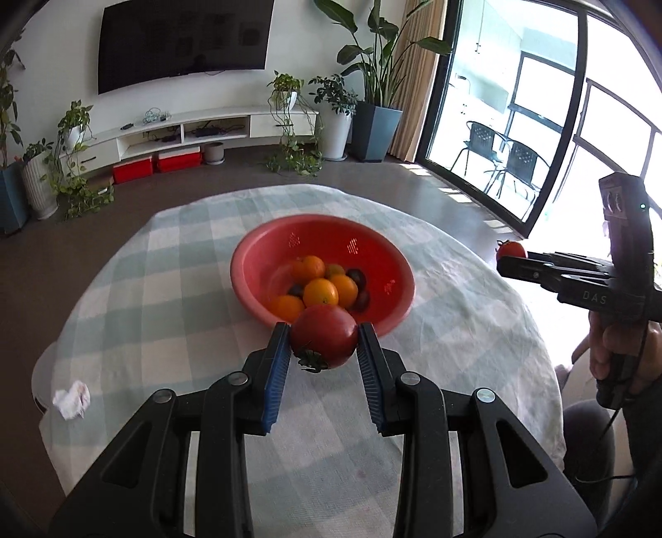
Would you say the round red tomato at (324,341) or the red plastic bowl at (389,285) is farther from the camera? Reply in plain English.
Given the round red tomato at (324,341) and the red plastic bowl at (389,285), the farther one from the lens is the red plastic bowl.

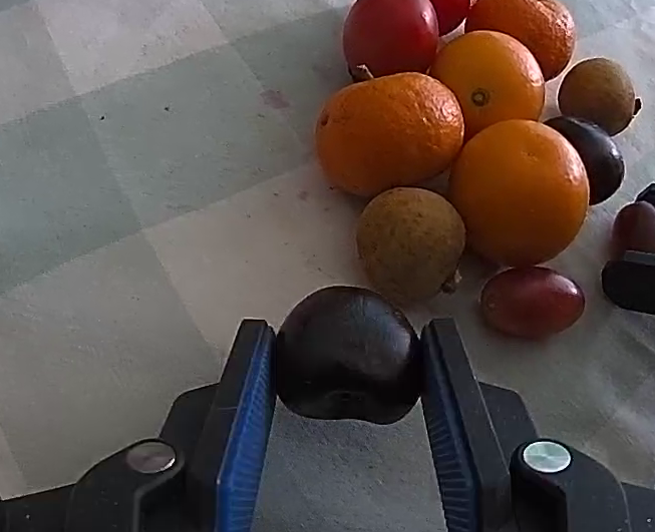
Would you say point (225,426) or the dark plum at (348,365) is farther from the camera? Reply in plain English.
Given point (225,426) and the dark plum at (348,365), the farther one from the lens is the dark plum at (348,365).

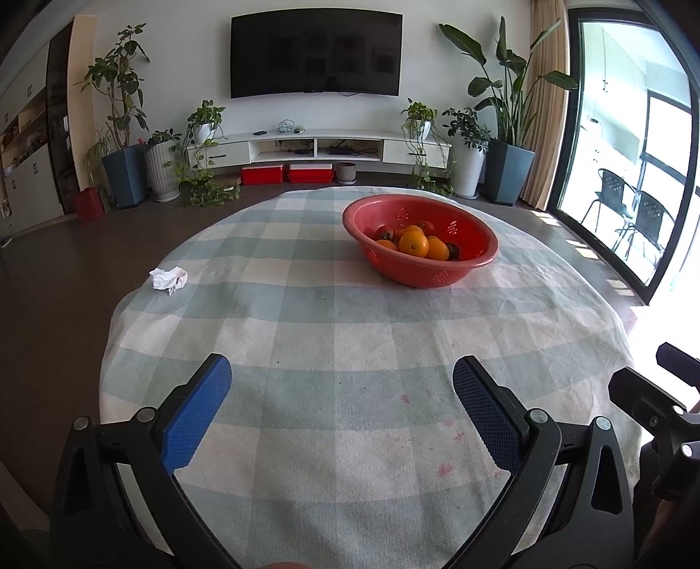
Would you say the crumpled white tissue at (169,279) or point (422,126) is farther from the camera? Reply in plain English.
Given the crumpled white tissue at (169,279) and point (422,126), the farther one from the lens is point (422,126).

